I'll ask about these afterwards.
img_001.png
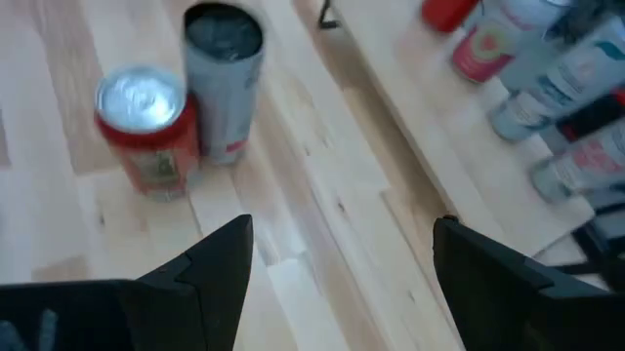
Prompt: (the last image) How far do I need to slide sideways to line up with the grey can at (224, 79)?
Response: 7.4 cm to the left to line up with the grey can at (224, 79).

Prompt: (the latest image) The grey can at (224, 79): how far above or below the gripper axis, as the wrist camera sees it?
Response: Around 4.4 cm up, I think.

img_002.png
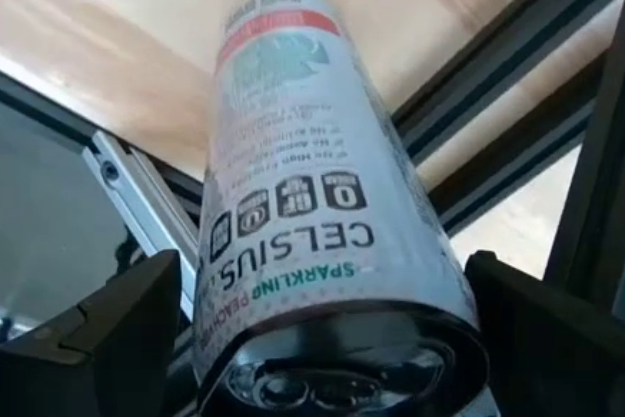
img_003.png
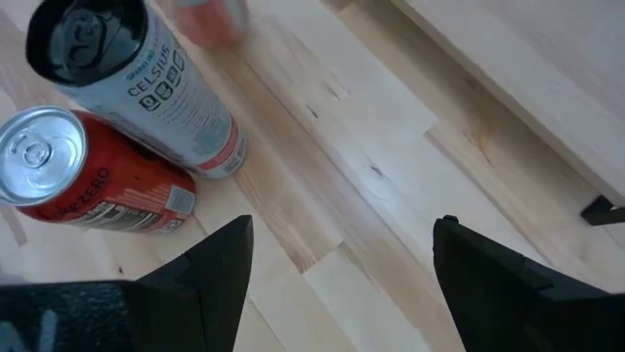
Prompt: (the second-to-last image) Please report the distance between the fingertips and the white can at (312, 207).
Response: The gap is 3.0 cm.

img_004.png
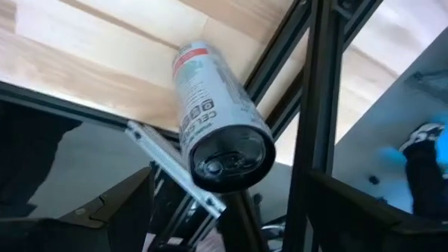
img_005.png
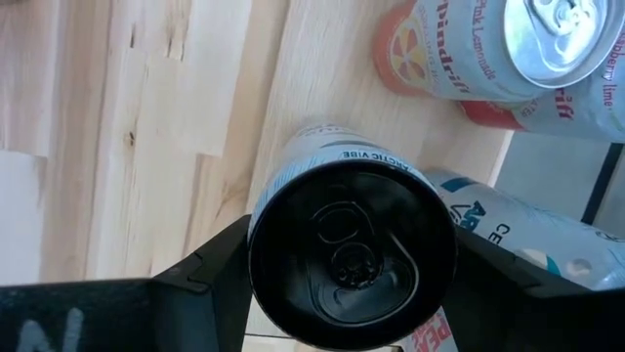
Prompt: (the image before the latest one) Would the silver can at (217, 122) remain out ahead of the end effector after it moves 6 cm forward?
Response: no

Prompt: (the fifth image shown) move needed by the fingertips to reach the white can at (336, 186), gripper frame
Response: That's 0.5 cm to the left, 2.4 cm up and 1.7 cm back.

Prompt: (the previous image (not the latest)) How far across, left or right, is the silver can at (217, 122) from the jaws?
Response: 0.6 cm to the left, more or less.

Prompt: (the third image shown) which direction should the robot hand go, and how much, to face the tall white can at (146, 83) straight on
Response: Jog 9.1 cm to the left and 4.6 cm up.

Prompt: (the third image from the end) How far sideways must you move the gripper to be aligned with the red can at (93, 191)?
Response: Something like 13.1 cm to the left.

